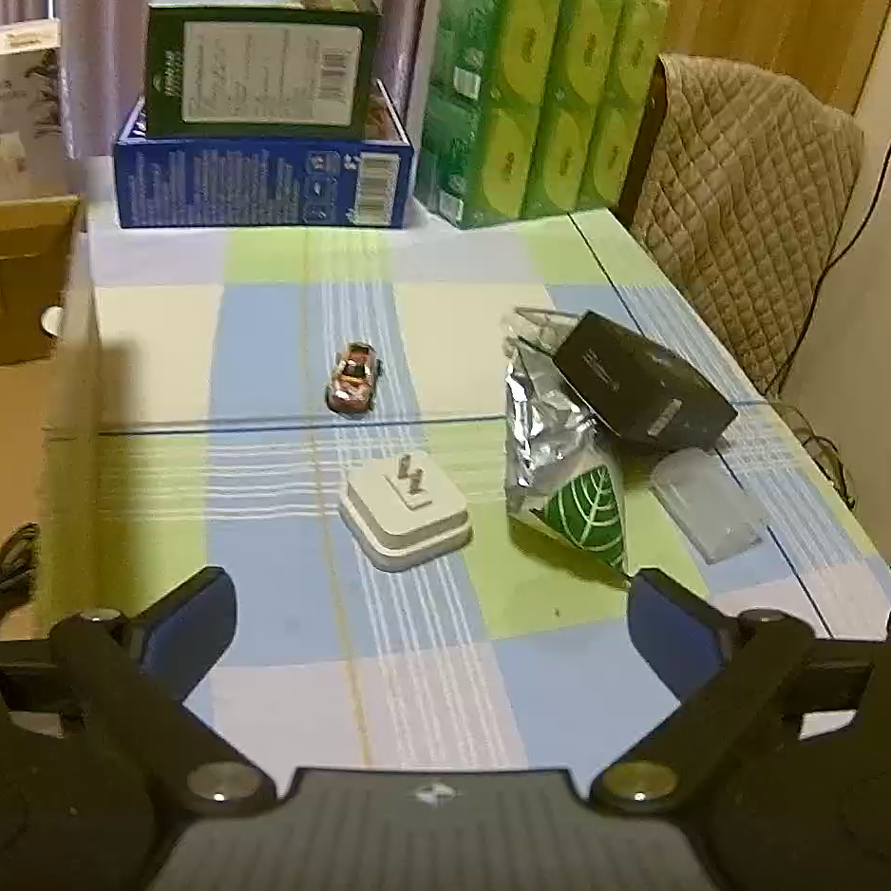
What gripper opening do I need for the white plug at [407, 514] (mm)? 64
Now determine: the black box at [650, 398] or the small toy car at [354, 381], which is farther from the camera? small toy car
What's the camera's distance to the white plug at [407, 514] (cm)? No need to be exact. 39
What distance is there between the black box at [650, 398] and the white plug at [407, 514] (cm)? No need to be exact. 16
